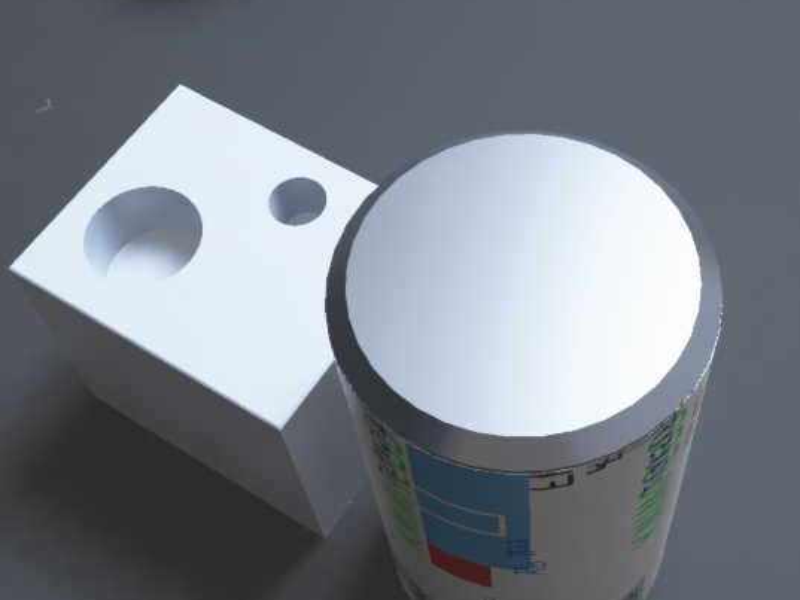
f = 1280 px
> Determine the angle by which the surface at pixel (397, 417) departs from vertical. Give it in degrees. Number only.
45
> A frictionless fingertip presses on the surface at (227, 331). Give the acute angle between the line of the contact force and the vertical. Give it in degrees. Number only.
0
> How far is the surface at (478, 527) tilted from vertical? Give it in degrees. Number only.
0
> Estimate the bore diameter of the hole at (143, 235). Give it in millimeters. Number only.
27
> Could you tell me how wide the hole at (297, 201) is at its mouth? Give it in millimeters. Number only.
13
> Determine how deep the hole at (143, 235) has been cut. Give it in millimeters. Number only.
17
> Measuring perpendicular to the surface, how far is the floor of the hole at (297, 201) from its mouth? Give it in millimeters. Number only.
14
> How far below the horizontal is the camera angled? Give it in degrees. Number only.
59
